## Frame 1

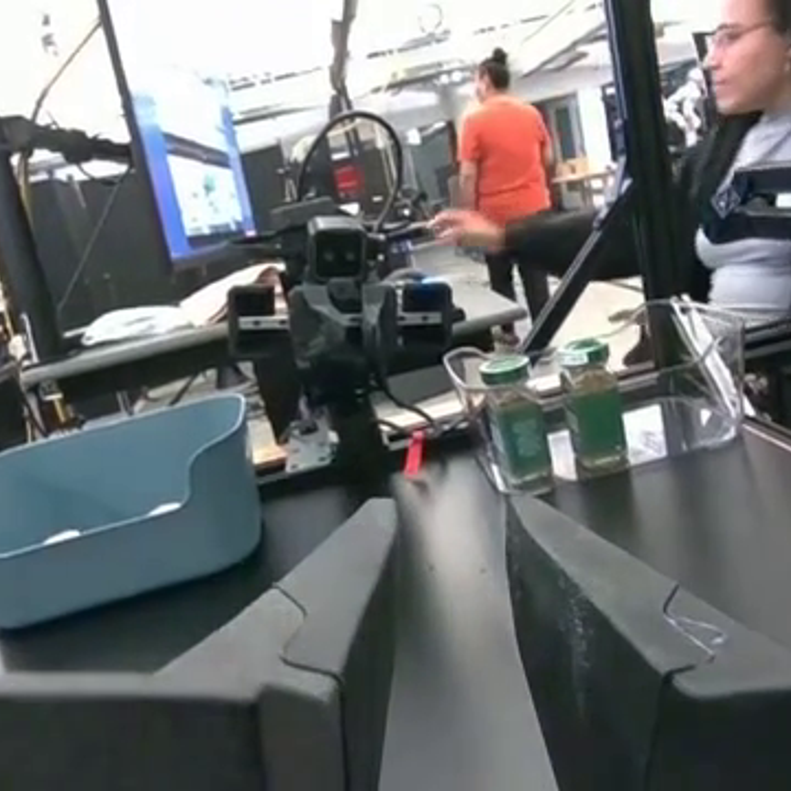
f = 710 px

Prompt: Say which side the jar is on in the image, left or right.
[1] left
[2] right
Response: [2]

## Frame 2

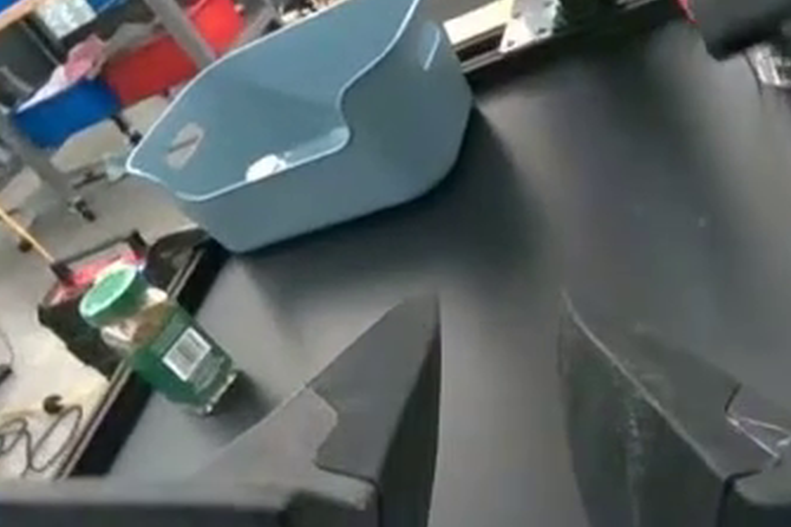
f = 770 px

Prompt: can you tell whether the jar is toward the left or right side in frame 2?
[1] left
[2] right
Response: [1]

